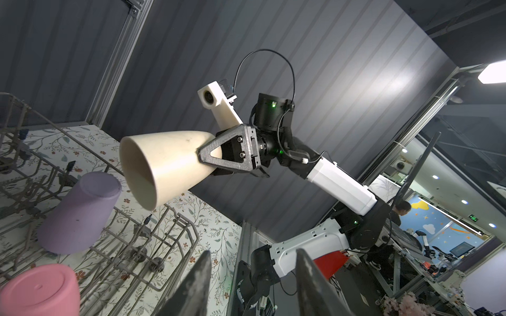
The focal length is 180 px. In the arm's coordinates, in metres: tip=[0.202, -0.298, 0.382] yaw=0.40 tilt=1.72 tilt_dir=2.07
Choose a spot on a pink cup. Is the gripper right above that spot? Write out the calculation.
Pink cup: pixel (51, 287)
Going straight down, the gripper lands: below the picture
Error right in the picture ≈ -0.128 m
Error up in the picture ≈ 0.080 m
Picture right, in the arm's axes = (cos(yaw), sin(yaw)) = (cos(0.40), sin(0.40)) = (0.921, 0.389)
Picture up, in the arm's axes = (-sin(yaw), cos(yaw)) = (-0.389, 0.921)
Move = error right × picture right + error up × picture up = -0.128 × (0.921, 0.389) + 0.080 × (-0.389, 0.921) = (-0.149, 0.024) m
Target = tip + move = (0.202, -0.298) + (-0.149, 0.024) = (0.053, -0.274) m
Distance to move = √((-0.149)² + 0.024²) = 0.151 m
Lined up (within 0.02 m)? 0.151 ≥ 0.02, so no
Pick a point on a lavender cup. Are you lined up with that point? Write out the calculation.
Lavender cup: pixel (69, 231)
Going straight down, the gripper lands: below the picture
Error right in the picture ≈ -0.191 m
Error up in the picture ≈ 0.178 m
Picture right, in the arm's axes = (cos(yaw), sin(yaw)) = (cos(0.40), sin(0.40)) = (0.921, 0.389)
Picture up, in the arm's axes = (-sin(yaw), cos(yaw)) = (-0.389, 0.921)
Move = error right × picture right + error up × picture up = -0.191 × (0.921, 0.389) + 0.178 × (-0.389, 0.921) = (-0.245, 0.090) m
Target = tip + move = (0.202, -0.298) + (-0.245, 0.090) = (-0.043, -0.208) m
Distance to move = √((-0.245)² + 0.090²) = 0.261 m
Lined up (within 0.02 m)? 0.261 ≥ 0.02, so no
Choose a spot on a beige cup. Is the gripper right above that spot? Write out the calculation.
Beige cup: pixel (162, 167)
Going straight down, the gripper lands: below the picture
Error right in the picture ≈ -0.085 m
Error up in the picture ≈ 0.095 m
Picture right, in the arm's axes = (cos(yaw), sin(yaw)) = (cos(0.40), sin(0.40)) = (0.921, 0.389)
Picture up, in the arm's axes = (-sin(yaw), cos(yaw)) = (-0.389, 0.921)
Move = error right × picture right + error up × picture up = -0.085 × (0.921, 0.389) + 0.095 × (-0.389, 0.921) = (-0.115, 0.054) m
Target = tip + move = (0.202, -0.298) + (-0.115, 0.054) = (0.087, -0.244) m
Distance to move = √((-0.115)² + 0.054²) = 0.127 m
Lined up (within 0.02 m)? 0.127 ≥ 0.02, so no
